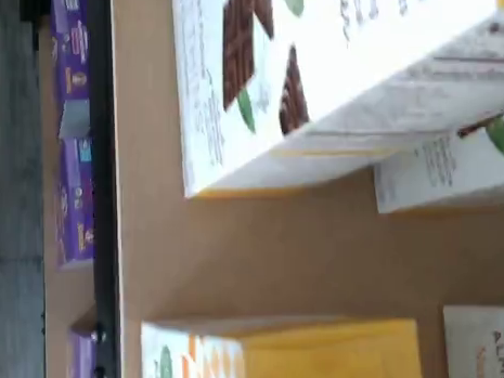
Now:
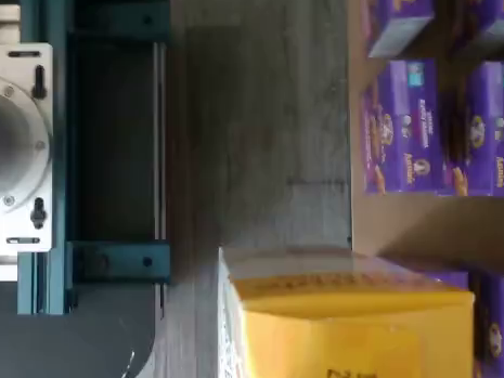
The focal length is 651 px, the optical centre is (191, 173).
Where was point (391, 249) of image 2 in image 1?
[82, 321]
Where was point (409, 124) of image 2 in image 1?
[80, 195]
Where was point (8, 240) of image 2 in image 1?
out of view
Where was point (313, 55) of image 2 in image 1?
[11, 135]
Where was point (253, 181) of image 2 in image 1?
out of view
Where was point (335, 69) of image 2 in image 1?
[32, 149]
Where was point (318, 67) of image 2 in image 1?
[15, 147]
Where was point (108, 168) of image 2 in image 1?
out of view
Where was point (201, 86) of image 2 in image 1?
out of view
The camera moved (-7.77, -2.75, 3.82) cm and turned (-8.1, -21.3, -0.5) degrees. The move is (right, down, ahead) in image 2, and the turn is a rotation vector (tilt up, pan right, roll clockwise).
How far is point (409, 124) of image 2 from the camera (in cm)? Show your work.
In image 1: (80, 195)
Lens distortion: small
Without the rotation = (80, 195) rotated by (8.1, 21.3, 0.5) degrees = (326, 102)
Parallax in x = 326 - 409 = -83 px
Pixels from centre = 326 - 191 = 135 px
Depth = (focal length * move right - pixels from centre * move ahead) / parallax = (651 * (-7.77) - 135 * 3.82) / (-83) = (-5058.27 - 515.7) / (-83) = -5573.97 / (-83) = 67.2 cm
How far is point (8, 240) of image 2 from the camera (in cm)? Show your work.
In image 1: out of view, so can't triangulate
Depth ≈ 58.7 cm
